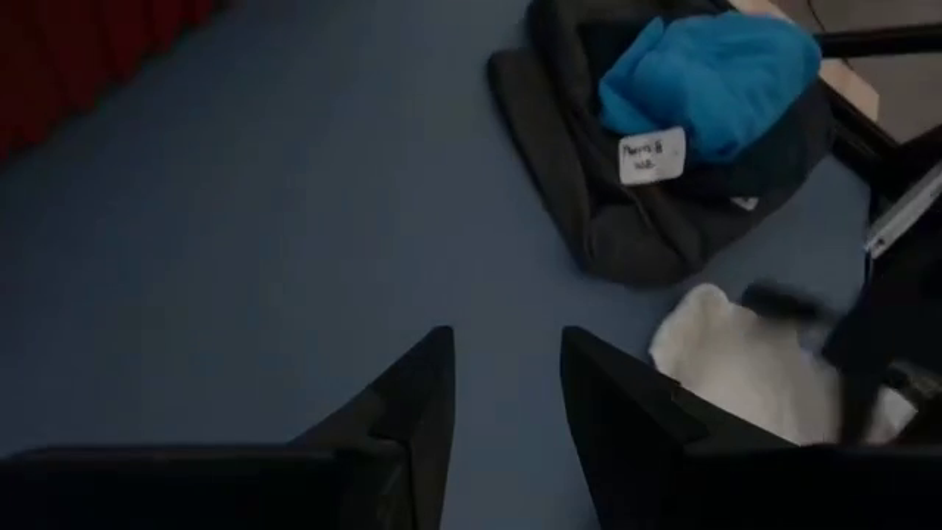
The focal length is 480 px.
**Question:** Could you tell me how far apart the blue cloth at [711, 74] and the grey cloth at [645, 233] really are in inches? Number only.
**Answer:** 4.9

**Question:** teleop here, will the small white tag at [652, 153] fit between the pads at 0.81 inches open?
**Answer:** no

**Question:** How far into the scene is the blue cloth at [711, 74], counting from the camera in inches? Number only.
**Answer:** 13.8

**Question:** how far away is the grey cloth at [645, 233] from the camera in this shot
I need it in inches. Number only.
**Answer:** 14.4

